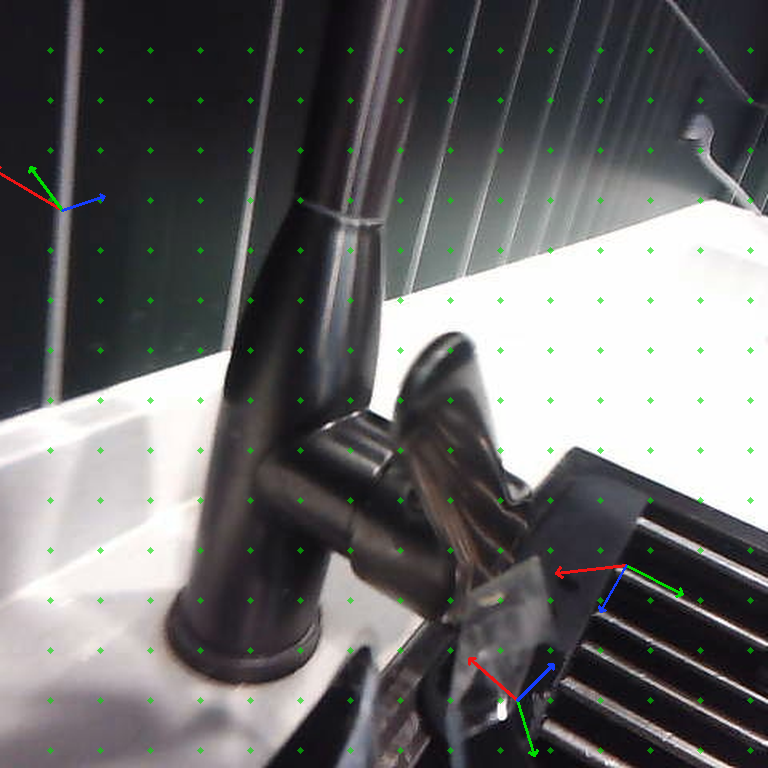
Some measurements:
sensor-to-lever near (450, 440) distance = 4.8 inches.
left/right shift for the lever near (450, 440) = Right: 0.1 inches.
